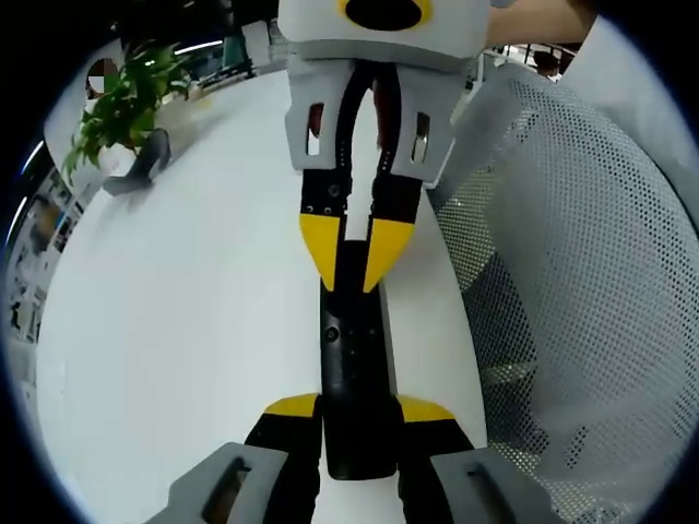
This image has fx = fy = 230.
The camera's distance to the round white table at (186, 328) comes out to 14.4 cm.
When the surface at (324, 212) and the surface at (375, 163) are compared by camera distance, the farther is the surface at (375, 163).
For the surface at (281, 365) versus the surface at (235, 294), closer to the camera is the surface at (281, 365).
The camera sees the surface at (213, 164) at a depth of 26.1 cm.
